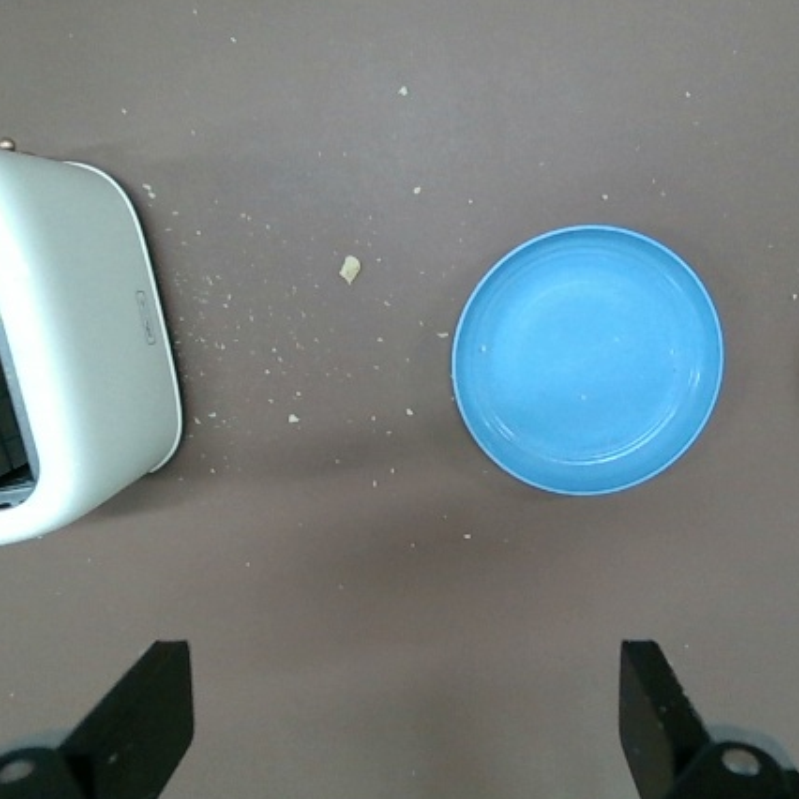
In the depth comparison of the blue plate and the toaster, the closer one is the toaster.
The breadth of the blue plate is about 19.8 cm.
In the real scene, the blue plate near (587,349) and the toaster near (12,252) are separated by 37.6 cm, point to point.
